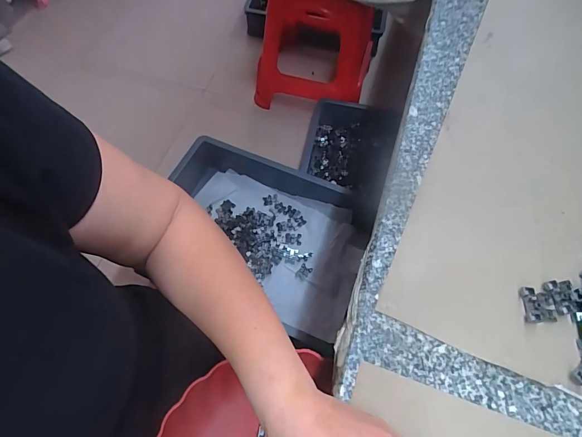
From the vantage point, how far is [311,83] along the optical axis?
4.795 ft

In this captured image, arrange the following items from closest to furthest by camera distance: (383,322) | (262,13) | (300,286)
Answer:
(383,322) < (300,286) < (262,13)

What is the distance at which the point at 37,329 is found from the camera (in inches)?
7.62

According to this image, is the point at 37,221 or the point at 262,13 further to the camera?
the point at 262,13

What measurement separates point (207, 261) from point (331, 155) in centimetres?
109.8

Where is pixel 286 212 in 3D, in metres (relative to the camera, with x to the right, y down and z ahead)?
(-0.015, -0.018, 1.124)

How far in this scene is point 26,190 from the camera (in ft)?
0.610

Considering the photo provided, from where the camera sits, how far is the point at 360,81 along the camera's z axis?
4.457ft

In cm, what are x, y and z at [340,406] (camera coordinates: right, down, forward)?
(3.7, 14.0, 27.2)

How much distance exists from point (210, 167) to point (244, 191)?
6.14 inches

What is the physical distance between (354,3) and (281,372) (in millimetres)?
1265

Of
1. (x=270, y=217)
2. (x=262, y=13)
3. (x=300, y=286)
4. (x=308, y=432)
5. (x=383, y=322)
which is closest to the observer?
(x=308, y=432)

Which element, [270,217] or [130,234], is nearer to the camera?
[130,234]

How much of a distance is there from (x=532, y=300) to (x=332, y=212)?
2.523ft

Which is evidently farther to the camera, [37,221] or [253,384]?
[253,384]

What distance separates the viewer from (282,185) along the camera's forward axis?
3.752 ft

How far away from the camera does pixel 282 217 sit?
1.119 m

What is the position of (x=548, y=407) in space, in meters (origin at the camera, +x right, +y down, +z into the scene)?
(0.220, 0.161, 0.310)

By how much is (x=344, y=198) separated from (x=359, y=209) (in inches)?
2.18

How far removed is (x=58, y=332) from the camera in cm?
20.7

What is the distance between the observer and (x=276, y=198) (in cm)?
115.2

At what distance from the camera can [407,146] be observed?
43.8 cm

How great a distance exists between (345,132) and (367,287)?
3.876 feet
